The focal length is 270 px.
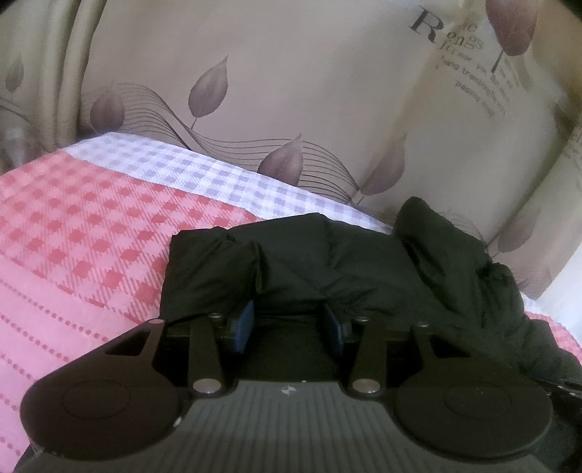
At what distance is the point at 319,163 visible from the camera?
0.345 meters

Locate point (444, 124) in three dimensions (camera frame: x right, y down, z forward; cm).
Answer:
(18.9, -14.4, 26.8)

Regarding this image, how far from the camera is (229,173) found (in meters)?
0.333

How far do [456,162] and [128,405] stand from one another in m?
0.384

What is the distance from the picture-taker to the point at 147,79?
28.3cm

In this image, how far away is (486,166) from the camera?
0.288 m

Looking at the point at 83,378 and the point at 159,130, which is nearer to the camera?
the point at 83,378

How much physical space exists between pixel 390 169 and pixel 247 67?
0.222 meters

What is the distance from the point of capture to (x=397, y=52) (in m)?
0.244

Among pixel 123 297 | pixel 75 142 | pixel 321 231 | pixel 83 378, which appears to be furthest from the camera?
pixel 75 142

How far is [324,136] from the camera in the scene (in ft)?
1.065

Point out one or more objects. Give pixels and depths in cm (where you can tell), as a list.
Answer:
- dark puffy jacket (327, 262): 17.9 cm
- pink-and-white checked bedspread (91, 233): 17.4 cm
- loose sleeve (215, 262)
- leaf-printed curtain (291, 91): 29.8 cm

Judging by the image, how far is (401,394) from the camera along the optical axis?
5.4 cm

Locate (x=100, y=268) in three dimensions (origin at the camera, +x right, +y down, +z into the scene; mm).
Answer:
(-133, 18, 156)

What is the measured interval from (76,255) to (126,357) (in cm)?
14.2

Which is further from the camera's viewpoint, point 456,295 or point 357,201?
point 357,201

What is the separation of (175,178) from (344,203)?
22.3 centimetres

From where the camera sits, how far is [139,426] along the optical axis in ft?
0.134
